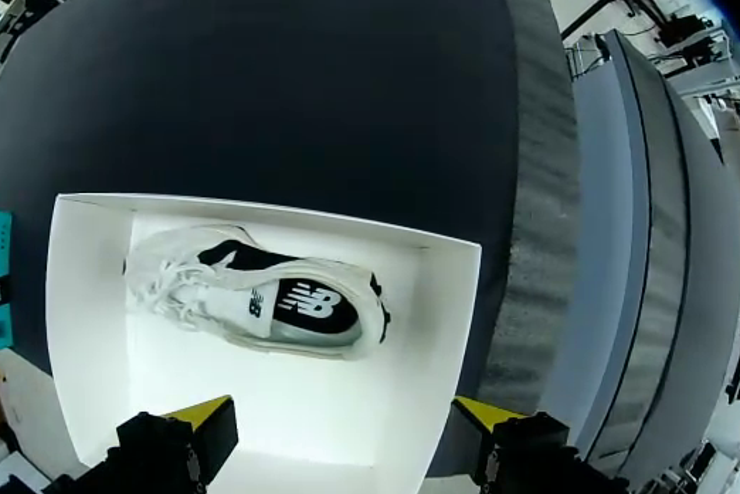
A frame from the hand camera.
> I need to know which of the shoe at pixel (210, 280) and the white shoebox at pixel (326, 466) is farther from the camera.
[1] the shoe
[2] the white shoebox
2
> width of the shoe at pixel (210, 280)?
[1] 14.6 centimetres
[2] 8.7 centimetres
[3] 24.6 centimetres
2
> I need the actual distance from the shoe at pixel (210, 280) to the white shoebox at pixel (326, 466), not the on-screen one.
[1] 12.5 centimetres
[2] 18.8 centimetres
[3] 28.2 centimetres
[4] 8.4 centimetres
3
